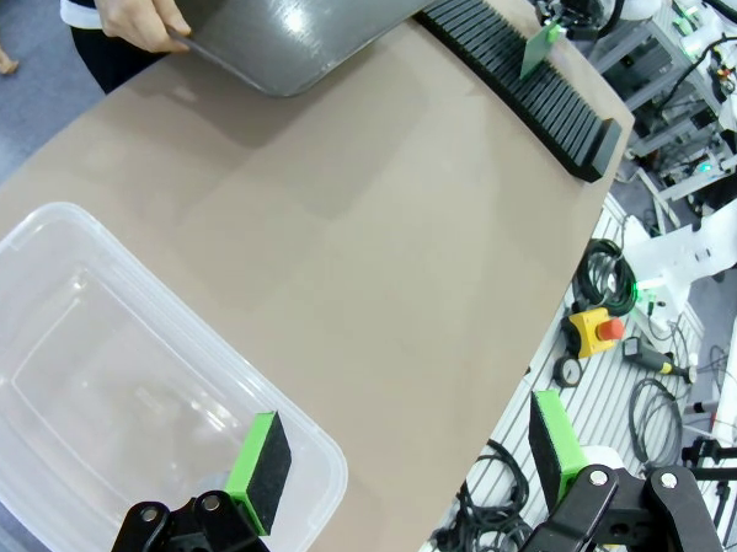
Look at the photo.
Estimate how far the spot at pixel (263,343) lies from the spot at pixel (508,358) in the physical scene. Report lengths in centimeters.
Around 30.2 centimetres
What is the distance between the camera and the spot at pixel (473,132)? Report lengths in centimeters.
Around 61.6 centimetres
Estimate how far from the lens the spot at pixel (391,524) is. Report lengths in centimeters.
Around 42.0 centimetres
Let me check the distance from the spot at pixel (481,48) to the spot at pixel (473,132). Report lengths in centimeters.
Around 17.4 centimetres
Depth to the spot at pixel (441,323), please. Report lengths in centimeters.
Around 51.0 centimetres
